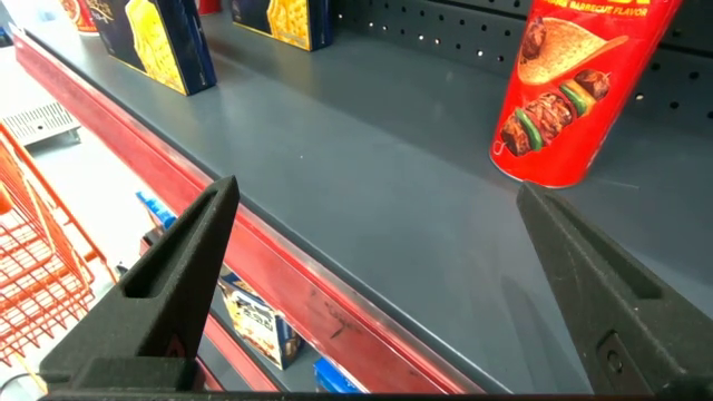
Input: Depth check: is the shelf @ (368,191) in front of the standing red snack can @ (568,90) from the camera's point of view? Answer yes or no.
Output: no
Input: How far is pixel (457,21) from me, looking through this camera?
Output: about 39.3 centimetres
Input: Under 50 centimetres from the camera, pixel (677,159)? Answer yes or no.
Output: yes
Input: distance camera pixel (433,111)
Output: about 34.4 centimetres
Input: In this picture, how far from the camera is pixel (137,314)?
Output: about 7.1 centimetres
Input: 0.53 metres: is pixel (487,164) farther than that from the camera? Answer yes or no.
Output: no
